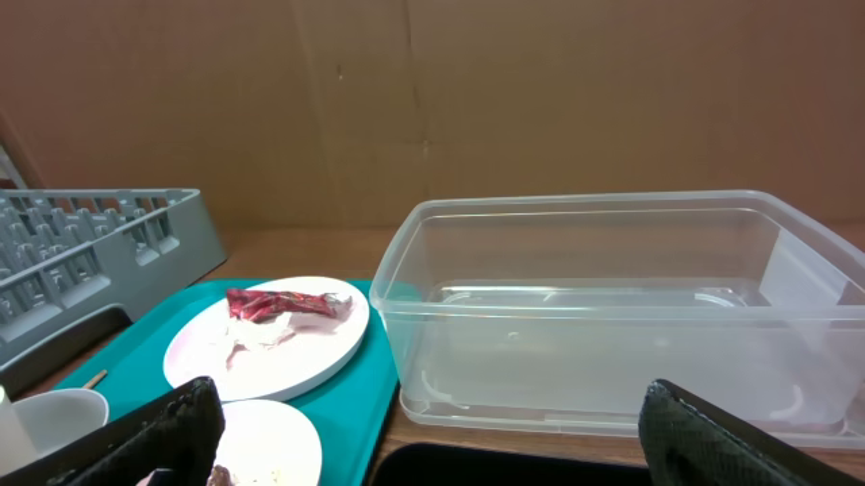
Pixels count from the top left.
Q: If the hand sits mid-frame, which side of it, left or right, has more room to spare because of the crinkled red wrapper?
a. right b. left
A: a
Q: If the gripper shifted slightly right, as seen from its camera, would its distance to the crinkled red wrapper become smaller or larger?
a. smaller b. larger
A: b
